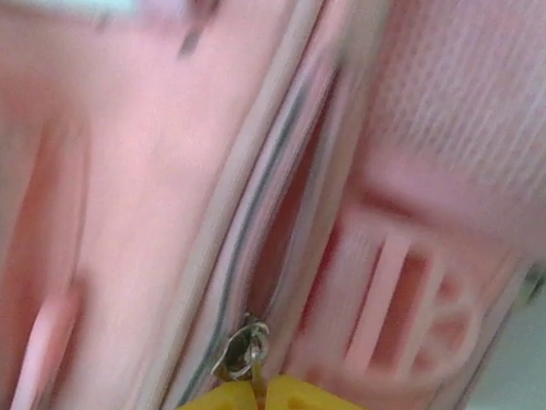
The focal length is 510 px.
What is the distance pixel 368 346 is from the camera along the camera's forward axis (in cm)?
9.5

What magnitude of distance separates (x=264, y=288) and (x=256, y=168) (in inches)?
0.90

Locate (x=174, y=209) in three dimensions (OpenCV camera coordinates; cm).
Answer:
(-1.9, 0.1, 9.9)

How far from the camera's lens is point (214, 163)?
9.5cm

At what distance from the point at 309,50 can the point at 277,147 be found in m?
0.017

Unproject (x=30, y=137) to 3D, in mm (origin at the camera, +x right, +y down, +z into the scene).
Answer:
(-52, -14, 106)

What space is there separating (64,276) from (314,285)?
0.178ft

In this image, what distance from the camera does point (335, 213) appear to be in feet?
0.314

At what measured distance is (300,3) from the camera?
0.088 meters

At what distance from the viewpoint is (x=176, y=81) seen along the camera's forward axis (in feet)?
0.327

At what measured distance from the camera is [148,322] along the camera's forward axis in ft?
0.323

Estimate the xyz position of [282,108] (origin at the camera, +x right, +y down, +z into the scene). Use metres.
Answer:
(0.002, -0.017, 0.089)

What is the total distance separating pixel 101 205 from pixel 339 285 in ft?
0.171

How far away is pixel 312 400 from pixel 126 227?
0.168 ft

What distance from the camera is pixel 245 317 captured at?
0.314ft

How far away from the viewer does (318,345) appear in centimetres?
9.7

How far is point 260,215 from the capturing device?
9.2 centimetres
